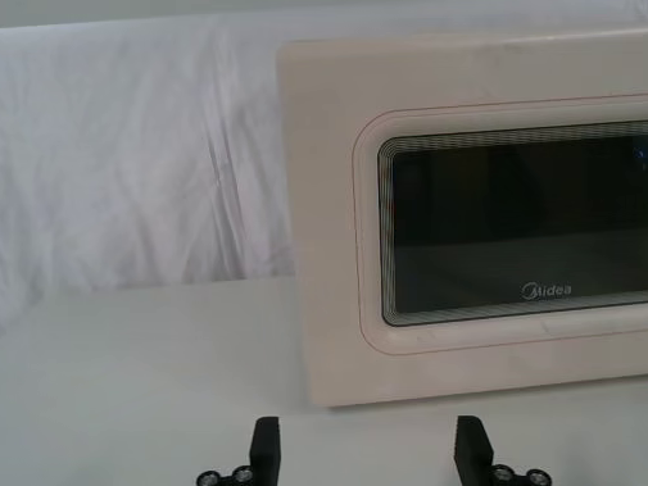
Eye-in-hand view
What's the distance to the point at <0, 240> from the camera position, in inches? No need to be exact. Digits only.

26

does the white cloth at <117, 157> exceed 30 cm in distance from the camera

Yes.

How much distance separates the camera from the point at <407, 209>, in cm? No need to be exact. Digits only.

31

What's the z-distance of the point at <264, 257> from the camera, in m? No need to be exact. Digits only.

0.68

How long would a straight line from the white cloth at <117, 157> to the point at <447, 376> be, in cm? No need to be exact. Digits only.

49

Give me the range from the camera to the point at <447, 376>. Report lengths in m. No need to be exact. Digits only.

0.35

